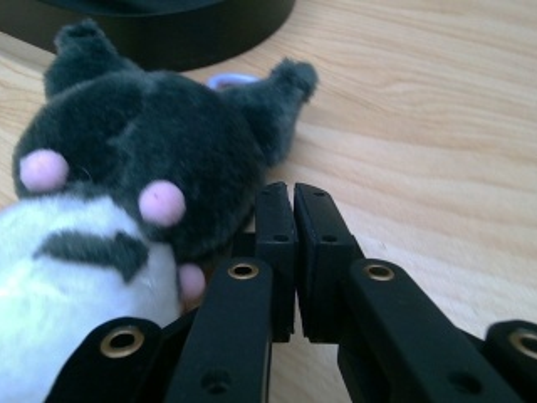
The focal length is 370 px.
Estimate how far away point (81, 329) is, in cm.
6.5
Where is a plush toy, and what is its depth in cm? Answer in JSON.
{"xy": [148, 150], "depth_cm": 8.9}
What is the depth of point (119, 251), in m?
0.075
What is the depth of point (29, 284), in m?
0.065
